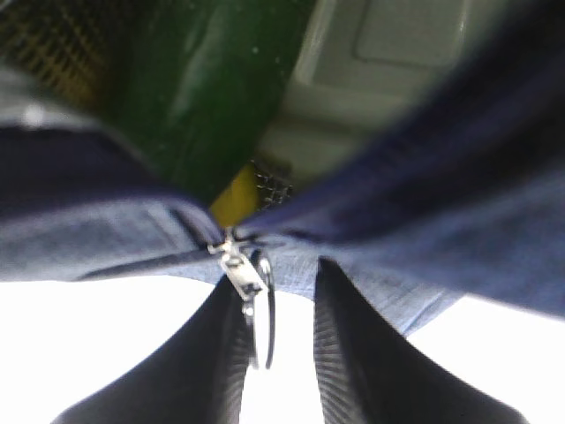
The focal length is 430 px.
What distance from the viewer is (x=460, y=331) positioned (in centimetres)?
17.6

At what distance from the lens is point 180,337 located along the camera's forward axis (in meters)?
0.079

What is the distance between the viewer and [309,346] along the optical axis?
7.20 inches

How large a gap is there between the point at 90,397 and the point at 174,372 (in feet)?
0.040

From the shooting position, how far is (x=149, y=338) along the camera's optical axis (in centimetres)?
19.0

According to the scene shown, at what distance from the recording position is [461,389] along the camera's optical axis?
0.208 ft

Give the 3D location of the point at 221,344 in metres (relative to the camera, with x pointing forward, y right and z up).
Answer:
(0.077, -0.011, -0.026)

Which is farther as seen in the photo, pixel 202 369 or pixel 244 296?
pixel 244 296

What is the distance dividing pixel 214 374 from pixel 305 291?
0.113 meters

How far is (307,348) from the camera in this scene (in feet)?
0.600

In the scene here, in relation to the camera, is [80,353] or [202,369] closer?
[202,369]

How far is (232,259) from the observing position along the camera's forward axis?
113mm

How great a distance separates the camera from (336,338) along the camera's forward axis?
0.082 metres

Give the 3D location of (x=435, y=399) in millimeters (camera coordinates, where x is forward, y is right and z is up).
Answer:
(60, 21, -28)

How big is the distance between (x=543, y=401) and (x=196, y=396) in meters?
0.162

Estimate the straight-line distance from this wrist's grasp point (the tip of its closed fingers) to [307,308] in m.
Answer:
0.067

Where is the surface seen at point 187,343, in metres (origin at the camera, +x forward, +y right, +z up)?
(0.077, -0.017, -0.026)

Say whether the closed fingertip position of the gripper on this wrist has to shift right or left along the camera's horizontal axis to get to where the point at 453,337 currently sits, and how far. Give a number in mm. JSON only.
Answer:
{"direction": "right", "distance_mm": 69}

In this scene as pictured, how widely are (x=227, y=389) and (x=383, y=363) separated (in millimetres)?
27

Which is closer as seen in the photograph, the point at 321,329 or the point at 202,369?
the point at 202,369

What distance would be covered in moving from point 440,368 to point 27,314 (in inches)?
7.60

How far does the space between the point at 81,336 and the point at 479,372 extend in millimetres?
169

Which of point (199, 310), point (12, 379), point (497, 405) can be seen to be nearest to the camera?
point (497, 405)

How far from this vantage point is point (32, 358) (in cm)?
19.3

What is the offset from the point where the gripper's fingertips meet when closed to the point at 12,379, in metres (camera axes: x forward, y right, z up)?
(0.070, -0.118, -0.055)

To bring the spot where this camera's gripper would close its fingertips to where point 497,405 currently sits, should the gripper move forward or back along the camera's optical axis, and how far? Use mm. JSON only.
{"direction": "back", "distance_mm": 63}

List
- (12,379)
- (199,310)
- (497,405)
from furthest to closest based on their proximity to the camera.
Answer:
(12,379) → (199,310) → (497,405)
